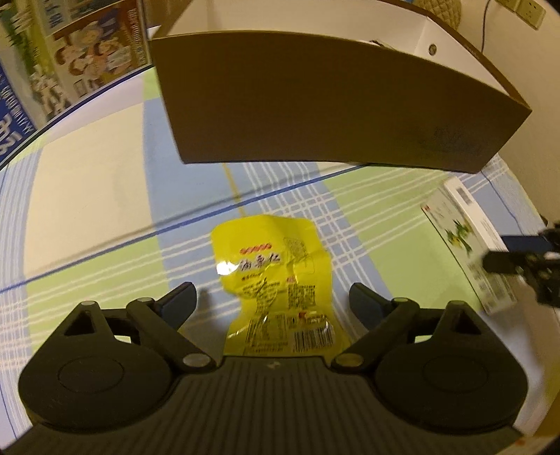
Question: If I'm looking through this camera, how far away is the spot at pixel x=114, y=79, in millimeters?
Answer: 263

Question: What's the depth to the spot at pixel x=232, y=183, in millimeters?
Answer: 211

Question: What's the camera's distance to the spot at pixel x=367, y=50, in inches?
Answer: 5

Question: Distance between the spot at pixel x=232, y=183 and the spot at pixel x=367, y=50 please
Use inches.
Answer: 6

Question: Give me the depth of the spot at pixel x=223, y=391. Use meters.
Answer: 0.05

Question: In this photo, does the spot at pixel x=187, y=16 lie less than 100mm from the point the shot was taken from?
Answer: no

